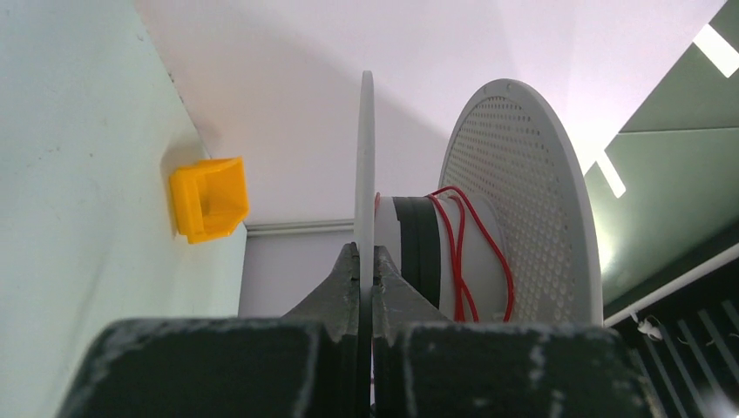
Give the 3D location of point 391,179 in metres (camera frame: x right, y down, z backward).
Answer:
(0.048, -0.074, -0.941)

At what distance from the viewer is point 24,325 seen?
0.320 metres

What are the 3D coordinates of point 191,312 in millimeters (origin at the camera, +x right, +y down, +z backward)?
(-312, 177, -643)

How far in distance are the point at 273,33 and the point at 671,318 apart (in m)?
2.460

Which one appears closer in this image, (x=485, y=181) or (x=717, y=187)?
(x=485, y=181)

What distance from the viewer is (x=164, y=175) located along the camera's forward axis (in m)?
0.576

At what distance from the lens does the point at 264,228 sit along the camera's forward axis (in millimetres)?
1062

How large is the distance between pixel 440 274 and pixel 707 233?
6.959ft

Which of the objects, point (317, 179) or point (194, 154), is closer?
point (194, 154)

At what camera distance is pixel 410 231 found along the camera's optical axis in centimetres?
17.9

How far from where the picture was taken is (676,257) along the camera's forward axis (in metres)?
1.849

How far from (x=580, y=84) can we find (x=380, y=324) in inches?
32.32

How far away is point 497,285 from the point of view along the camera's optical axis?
16.4 cm

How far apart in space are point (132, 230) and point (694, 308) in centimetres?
247.6

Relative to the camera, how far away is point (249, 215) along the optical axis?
1015 millimetres

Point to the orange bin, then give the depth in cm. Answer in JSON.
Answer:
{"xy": [209, 198], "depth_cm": 73.3}

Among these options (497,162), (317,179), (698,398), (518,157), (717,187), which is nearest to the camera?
(518,157)

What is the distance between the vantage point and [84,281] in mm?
392
